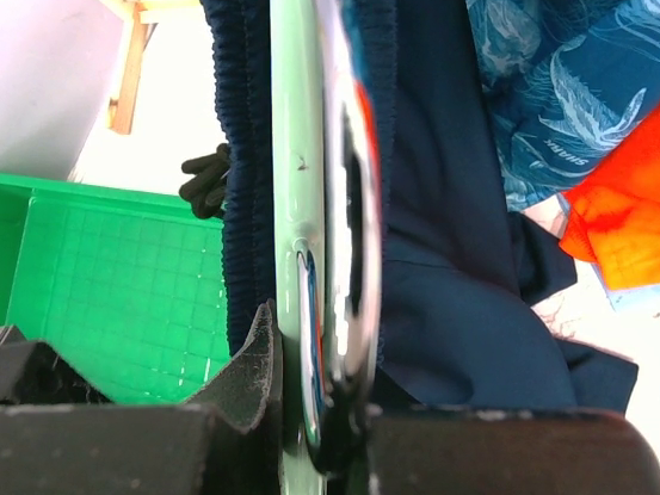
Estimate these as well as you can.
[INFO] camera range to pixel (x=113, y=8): 486 millimetres
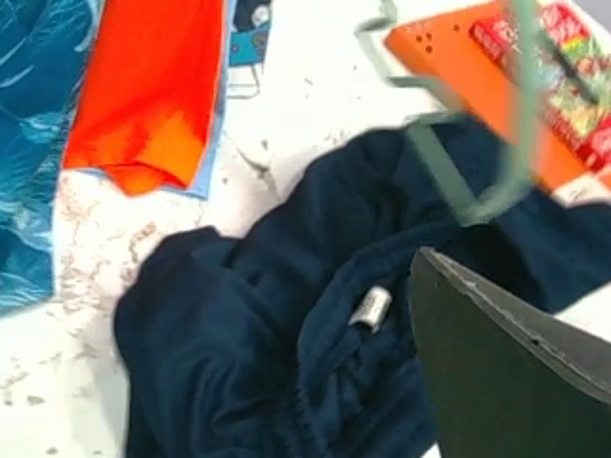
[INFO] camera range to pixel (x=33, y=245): 494 millimetres
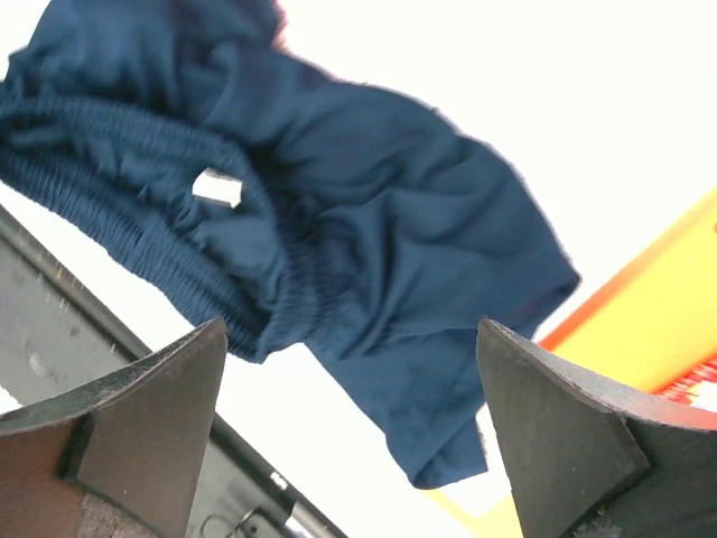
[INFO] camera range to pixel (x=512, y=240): 275 millimetres
